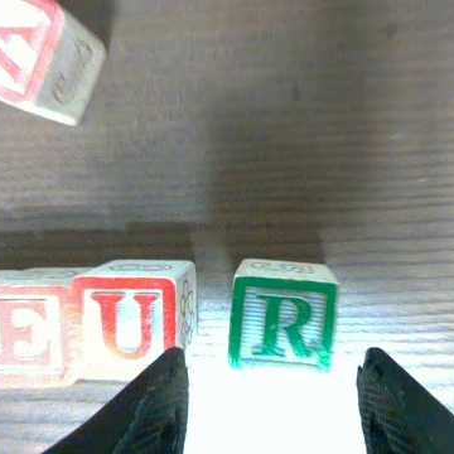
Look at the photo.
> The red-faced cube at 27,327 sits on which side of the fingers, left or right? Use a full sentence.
The lateral correction needed for the red-faced cube at 27,327 is to the left.
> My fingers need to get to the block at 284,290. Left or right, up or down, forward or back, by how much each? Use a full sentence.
The end effector reaches the block at 284,290 with its fingertips after moving 5 mm to the right, 5 mm up and 25 mm forward.
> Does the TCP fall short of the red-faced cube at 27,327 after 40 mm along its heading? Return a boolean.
False
